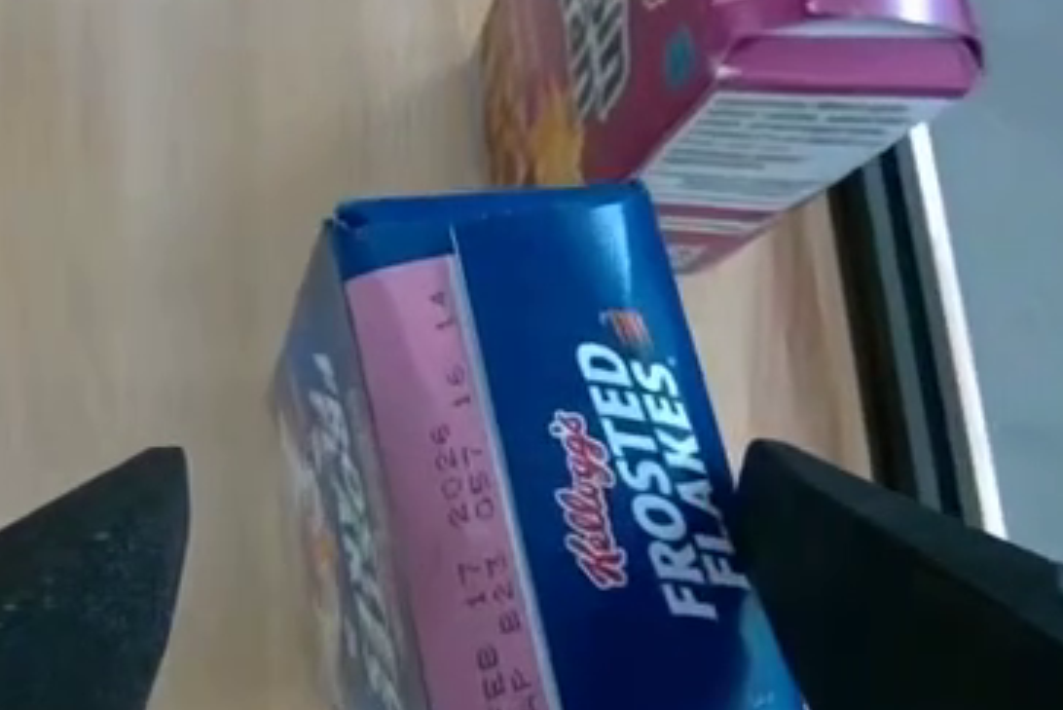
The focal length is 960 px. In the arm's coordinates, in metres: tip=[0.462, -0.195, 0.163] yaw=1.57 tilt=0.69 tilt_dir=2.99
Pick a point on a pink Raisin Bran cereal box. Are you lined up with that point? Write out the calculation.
Pink Raisin Bran cereal box: pixel (731, 39)
Where the gripper would land if lowered vertically: (490, 498)
Gap right in the image ≈ 0.032 m
Gap up in the image ≈ 0.059 m
Image right, in the arm's axes = (cos(yaw), sin(yaw)) = (cos(1.57), sin(1.57)) = (0.001, 1.000)
Image up, in the arm's axes = (-sin(yaw), cos(yaw)) = (-1.000, 0.001)
Move = gap right * image right + gap up * image up = 0.032 * (0.001, 1.000) + 0.059 * (-1.000, 0.001) = (-0.059, 0.032) m
Goal = tip + move = (0.462, -0.195) + (-0.059, 0.032) = (0.403, -0.163) m
Distance to move = sqrt((-0.059)^2 + 0.032^2) = 0.067 m
Lined up (within 0.02 m)? 0.067 >= 0.02, so no
